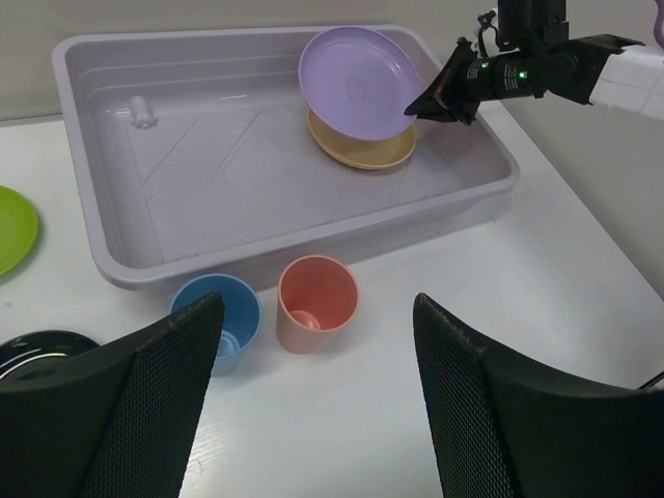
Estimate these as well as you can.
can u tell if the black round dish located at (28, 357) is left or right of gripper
Left

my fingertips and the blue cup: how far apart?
311 mm

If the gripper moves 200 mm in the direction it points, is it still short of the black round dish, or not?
Nope

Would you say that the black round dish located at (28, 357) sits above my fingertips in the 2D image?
Nope

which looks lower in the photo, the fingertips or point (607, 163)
The fingertips

